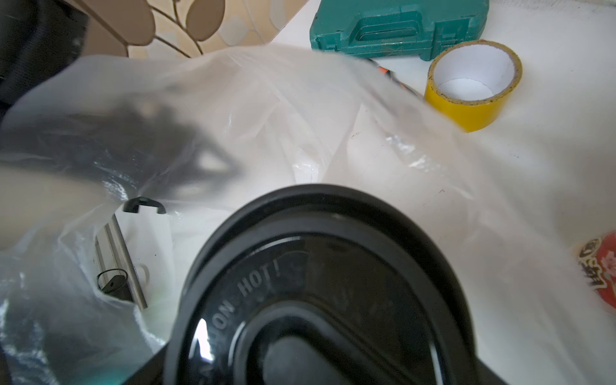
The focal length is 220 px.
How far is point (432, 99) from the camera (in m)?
0.267
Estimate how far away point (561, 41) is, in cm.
27.6
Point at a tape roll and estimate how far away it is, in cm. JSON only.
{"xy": [475, 72], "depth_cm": 27.8}
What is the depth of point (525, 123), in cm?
25.5
